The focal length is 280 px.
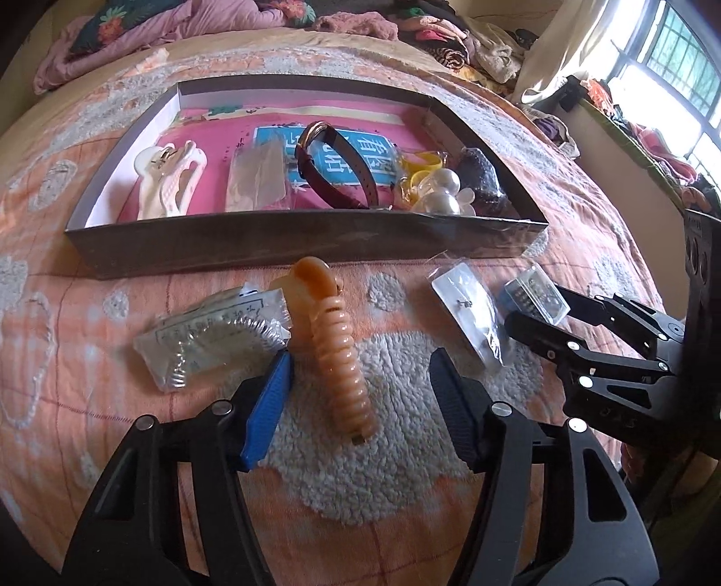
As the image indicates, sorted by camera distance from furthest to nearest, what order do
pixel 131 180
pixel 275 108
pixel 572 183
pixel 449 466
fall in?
pixel 572 183 → pixel 275 108 → pixel 131 180 → pixel 449 466

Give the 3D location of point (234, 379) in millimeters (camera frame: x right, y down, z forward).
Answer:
(-53, 39, 104)

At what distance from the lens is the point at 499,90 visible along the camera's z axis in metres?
1.202

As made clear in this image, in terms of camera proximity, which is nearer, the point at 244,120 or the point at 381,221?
the point at 381,221

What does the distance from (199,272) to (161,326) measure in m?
0.039

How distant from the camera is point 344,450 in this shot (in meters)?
0.102

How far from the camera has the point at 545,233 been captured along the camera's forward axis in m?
0.216

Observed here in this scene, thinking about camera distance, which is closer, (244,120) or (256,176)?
(256,176)

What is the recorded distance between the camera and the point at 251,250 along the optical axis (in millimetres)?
124

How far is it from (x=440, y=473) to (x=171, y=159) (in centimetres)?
21.2

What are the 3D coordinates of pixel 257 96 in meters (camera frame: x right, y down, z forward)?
(-0.109, -0.203, 0.231)

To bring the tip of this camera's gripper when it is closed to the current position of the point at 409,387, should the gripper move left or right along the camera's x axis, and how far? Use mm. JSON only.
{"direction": "right", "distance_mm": 24}

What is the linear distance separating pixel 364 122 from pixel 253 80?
0.433ft

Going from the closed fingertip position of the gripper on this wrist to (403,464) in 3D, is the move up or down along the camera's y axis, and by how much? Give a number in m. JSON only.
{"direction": "down", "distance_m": 0.043}

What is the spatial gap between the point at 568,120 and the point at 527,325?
1961 millimetres

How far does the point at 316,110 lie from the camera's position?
24.7 centimetres

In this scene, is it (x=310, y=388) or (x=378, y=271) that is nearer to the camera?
(x=310, y=388)

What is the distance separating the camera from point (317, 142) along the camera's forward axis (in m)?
0.174

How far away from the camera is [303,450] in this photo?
0.321ft

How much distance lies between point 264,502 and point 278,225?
0.387 feet

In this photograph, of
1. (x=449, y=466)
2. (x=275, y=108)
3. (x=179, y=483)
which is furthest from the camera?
(x=275, y=108)

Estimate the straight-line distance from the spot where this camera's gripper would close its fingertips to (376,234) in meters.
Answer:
0.061

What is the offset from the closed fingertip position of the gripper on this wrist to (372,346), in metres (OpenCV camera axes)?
(0.006, -0.007, -0.001)

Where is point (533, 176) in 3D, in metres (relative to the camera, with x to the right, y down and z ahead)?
(0.230, -0.147, 0.294)

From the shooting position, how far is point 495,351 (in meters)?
0.143

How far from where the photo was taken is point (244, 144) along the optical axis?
186mm

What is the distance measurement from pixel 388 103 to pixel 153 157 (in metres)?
0.261
